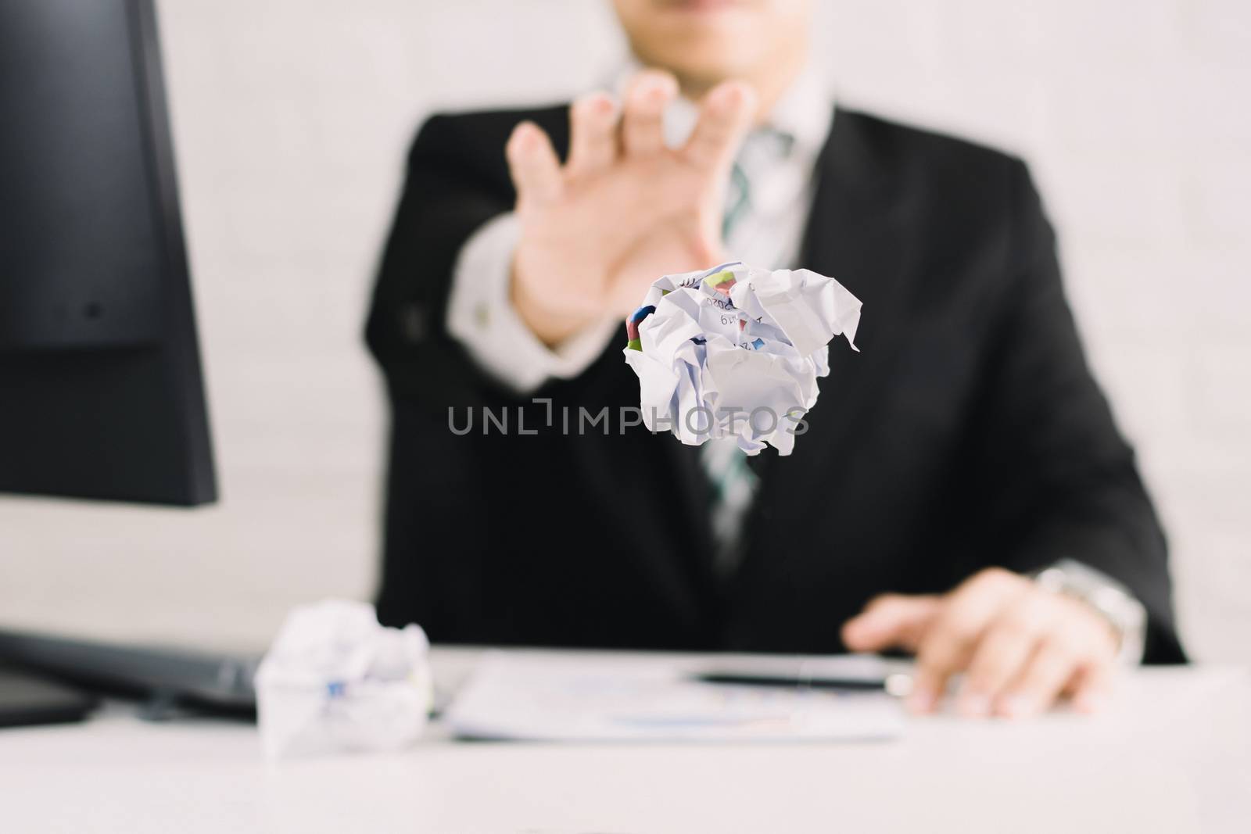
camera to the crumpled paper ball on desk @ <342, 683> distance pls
86.5 centimeters

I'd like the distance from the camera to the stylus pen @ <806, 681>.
99.2 centimeters

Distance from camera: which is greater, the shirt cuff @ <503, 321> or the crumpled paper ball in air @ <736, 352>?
the shirt cuff

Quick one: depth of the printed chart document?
95.6 centimeters

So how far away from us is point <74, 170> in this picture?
92.6 centimeters

